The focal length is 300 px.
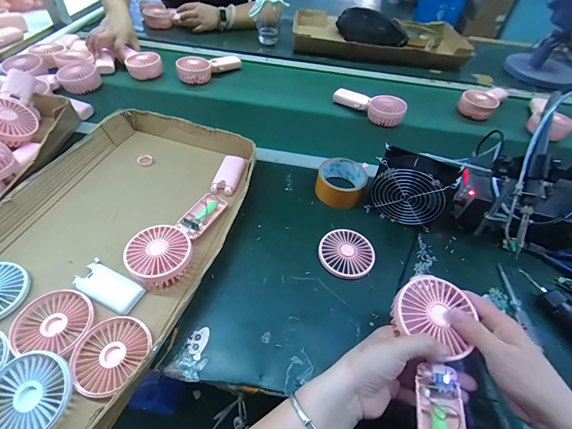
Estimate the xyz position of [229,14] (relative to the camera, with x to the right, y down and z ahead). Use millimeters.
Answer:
(-181, -637, 962)

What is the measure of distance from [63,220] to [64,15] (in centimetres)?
74.8

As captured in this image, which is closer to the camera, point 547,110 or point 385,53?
point 547,110

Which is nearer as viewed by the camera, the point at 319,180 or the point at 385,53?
the point at 319,180

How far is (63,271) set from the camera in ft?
1.409

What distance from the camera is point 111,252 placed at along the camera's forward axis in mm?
458

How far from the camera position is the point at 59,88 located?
71.2 cm

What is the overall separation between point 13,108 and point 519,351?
2.710ft

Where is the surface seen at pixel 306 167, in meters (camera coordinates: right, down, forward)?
(0.042, -0.096, 0.610)

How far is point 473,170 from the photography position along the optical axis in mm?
513

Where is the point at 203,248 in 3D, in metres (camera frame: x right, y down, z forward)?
(-0.129, 0.054, 0.473)

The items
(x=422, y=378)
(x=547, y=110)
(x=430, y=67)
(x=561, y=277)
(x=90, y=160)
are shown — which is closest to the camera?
(x=422, y=378)

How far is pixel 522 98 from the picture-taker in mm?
848

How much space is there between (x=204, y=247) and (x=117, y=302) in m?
0.137

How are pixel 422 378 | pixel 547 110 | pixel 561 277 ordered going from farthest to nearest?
pixel 561 277 > pixel 547 110 > pixel 422 378

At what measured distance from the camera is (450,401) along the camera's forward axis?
0.309 metres

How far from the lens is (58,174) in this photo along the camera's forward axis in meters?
0.515

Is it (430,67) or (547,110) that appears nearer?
(547,110)

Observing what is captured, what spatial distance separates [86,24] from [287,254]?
95.6 cm

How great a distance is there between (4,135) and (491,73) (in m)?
1.240

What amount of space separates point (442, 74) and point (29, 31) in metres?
1.200

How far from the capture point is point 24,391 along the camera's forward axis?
0.328 m

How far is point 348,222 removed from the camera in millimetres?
524
